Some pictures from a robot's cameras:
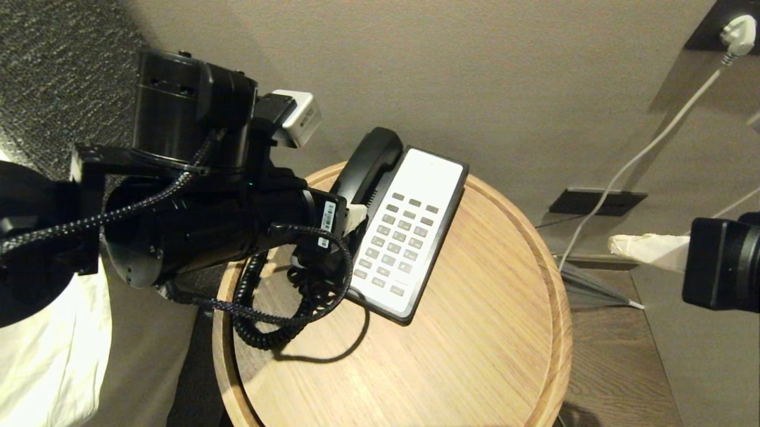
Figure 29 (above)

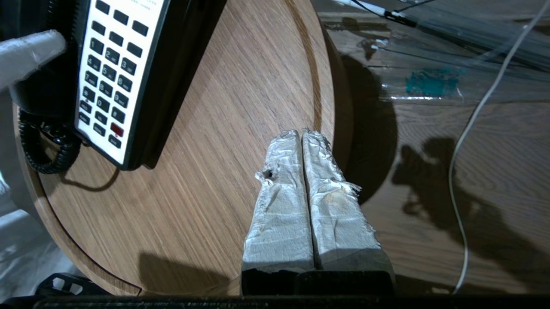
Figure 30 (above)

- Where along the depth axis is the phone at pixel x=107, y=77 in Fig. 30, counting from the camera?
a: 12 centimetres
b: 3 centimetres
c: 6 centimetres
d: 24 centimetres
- d
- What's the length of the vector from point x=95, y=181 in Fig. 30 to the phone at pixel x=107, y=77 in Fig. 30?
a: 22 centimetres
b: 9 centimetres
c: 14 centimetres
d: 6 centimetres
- c
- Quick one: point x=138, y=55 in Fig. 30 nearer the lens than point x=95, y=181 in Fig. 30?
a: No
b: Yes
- b
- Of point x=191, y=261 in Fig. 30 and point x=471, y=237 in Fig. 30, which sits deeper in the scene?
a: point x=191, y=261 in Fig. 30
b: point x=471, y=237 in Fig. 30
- b
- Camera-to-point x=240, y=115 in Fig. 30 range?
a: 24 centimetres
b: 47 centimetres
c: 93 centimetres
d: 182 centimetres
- a
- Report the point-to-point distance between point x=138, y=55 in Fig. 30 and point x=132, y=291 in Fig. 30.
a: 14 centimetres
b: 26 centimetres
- b
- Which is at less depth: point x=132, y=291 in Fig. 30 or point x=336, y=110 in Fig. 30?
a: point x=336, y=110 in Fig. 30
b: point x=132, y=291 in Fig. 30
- a
